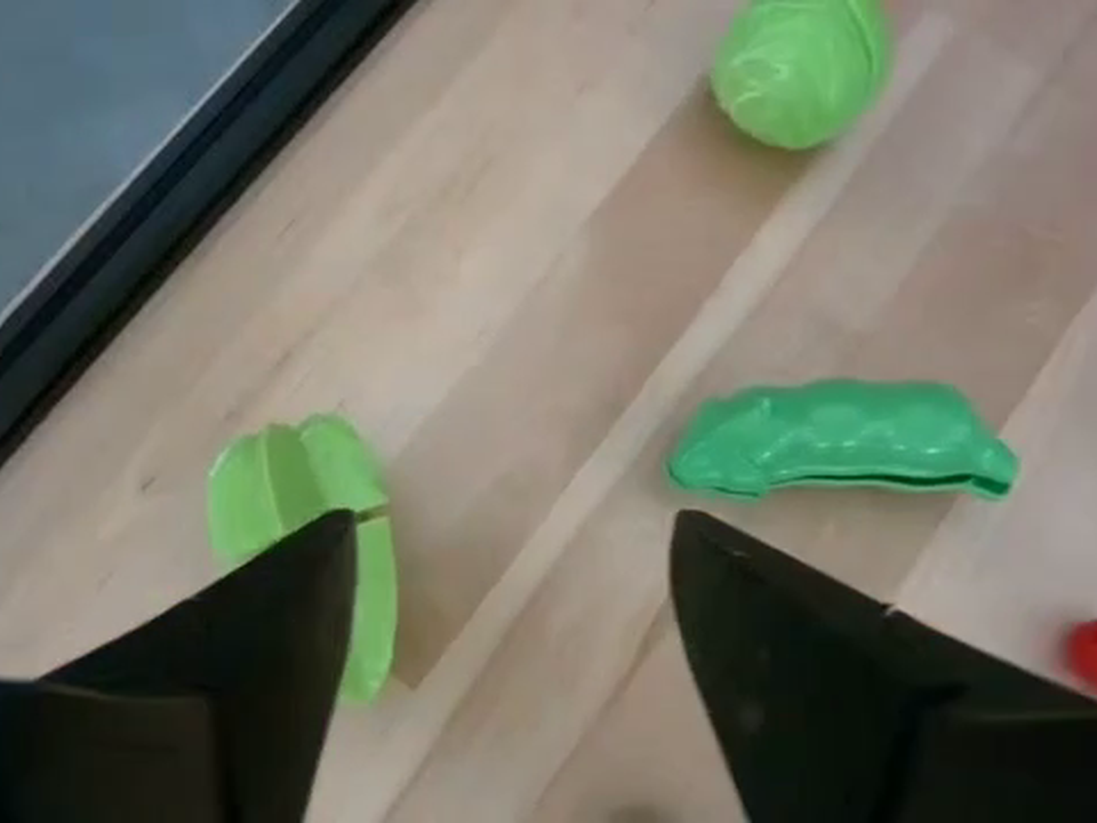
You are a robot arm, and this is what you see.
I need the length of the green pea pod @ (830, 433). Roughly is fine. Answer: 0.09 metres
